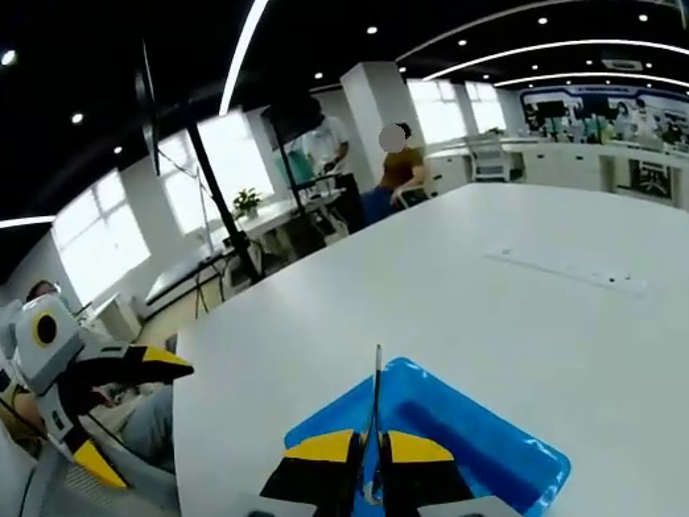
Input: Can you tell how far the container at 544,466 is from the camera? (Unit: m)
Output: 0.096
Input: Is point 275,365 more distant from the camera than 0.28 metres?
Output: Yes
Input: depth from camera for point 458,141
(Unit: m)
Output: 4.932
Input: Which one is farther, camera-wise: point 515,384 or point 492,152?
Output: point 492,152
Input: What's the depth to point 576,148? (Unit: m)
Output: 1.620
Input: Range to point 285,439? (Unit: m)
Output: 0.175
